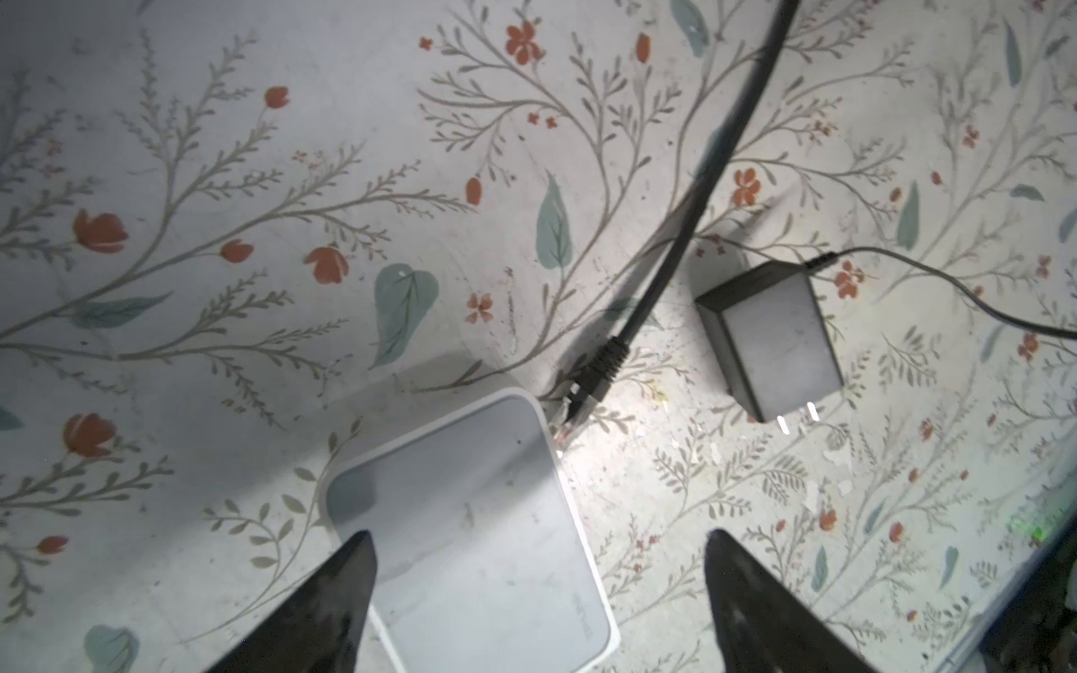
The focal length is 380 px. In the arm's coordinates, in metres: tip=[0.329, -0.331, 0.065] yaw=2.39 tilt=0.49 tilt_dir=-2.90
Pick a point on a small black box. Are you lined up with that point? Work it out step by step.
Small black box: pixel (760, 314)
Where the gripper would land: (509, 497)
Offset right in the image ≈ 0.095 m
Offset up in the image ≈ 0.056 m
Image right, in the arm's axes = (cos(yaw), sin(yaw)) = (cos(2.39), sin(2.39)) = (-0.731, 0.683)
Image up, in the arm's axes = (-sin(yaw), cos(yaw)) = (-0.683, -0.731)
Move = offset right × image right + offset up × image up = 0.095 × (-0.731, 0.683) + 0.056 × (-0.683, -0.731) = (-0.108, 0.024) m
New position = tip + move = (0.329, -0.331) + (-0.108, 0.024) = (0.221, -0.307) m
Length of the move = √((-0.108)² + 0.024²) = 0.111 m
Lined up (within 0.02 m)? 0.111 ≥ 0.02, so no
